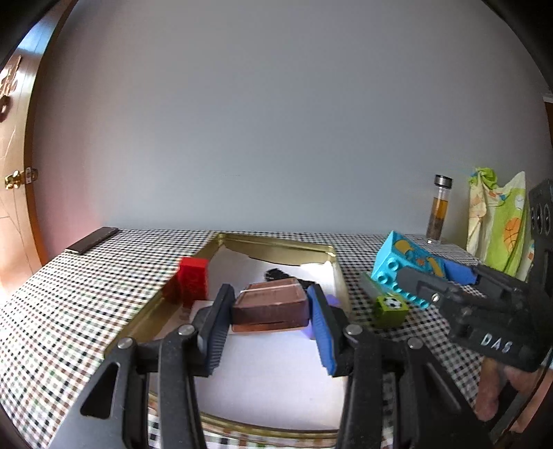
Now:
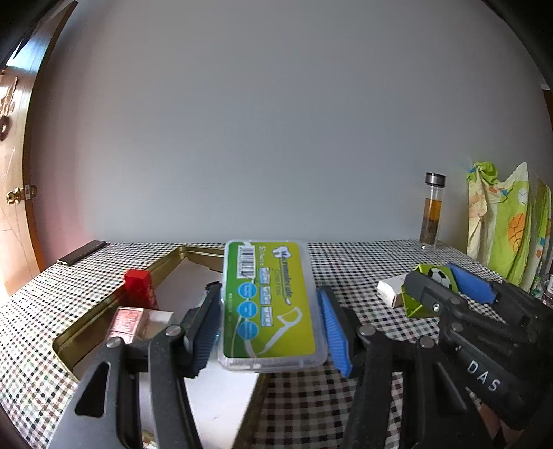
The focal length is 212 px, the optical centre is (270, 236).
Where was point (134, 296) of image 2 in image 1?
[188, 287]
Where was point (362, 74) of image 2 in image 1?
[385, 79]
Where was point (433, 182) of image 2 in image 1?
[441, 183]
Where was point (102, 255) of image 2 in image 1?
[118, 242]
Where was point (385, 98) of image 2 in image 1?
[404, 103]
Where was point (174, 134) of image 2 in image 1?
[200, 118]
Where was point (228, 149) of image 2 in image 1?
[257, 138]
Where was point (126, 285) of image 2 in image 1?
[178, 275]
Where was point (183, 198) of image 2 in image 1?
[207, 184]
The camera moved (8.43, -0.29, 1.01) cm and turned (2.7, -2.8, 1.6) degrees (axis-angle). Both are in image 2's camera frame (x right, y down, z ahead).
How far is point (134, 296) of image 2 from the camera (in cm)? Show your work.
In image 1: (188, 287)
Lens distortion: too large to triangulate
Estimated depth ≈ 20.9 cm
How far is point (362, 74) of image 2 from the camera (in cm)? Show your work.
In image 1: (385, 79)
Lens distortion: too large to triangulate
Estimated depth ≈ 39.6 cm
